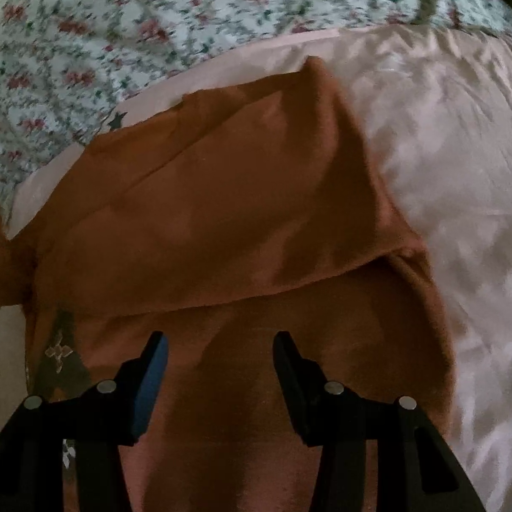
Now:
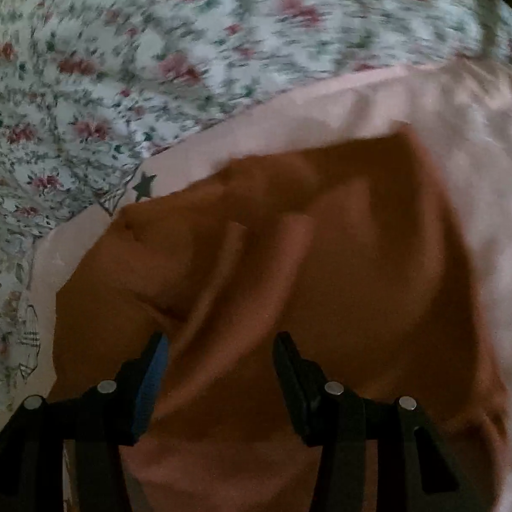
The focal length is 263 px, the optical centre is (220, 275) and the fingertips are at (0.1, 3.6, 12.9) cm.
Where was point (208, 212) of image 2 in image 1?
[163, 130]
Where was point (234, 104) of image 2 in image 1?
[193, 58]
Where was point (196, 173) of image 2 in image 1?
[158, 108]
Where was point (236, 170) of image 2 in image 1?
[187, 102]
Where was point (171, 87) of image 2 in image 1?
[145, 44]
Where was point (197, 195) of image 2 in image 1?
[155, 120]
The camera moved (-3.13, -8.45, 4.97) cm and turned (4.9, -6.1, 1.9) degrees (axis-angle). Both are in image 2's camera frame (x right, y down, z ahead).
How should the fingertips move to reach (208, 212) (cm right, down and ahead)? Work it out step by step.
Same point in image 1: (163, 130)
Lens distortion: too large to triangulate
Estimated depth ≈ 23.9 cm
Right of the camera = (x − centre x) × depth ÷ focal length = (208 − 220) × 23.9 ÷ 263 = -1.1 cm
Down from the camera = (y − centre y) × depth ÷ focal length = (212 − 275) × 23.9 ÷ 263 = -5.7 cm
From the fingertips = (right, down, depth) − fingertips = (-1.1, -5.7, 23.9) − (0.1, 3.6, 12.9) = (-1.2, -9.3, 11.0) cm
Between the fingers? no
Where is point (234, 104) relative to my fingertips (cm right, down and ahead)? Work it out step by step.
Same point in image 1: (193, 58)
Lens distortion: too large to triangulate
Estimated depth ≈ 24.3 cm
Right of the camera ≈ 1.6 cm
Down from the camera ≈ -18.7 cm
From the fingertips = (right, down, depth) − fingertips = (1.6, -18.7, 24.3) − (0.1, 3.6, 12.9) = (1.5, -22.3, 11.4) cm
Between the fingers? no
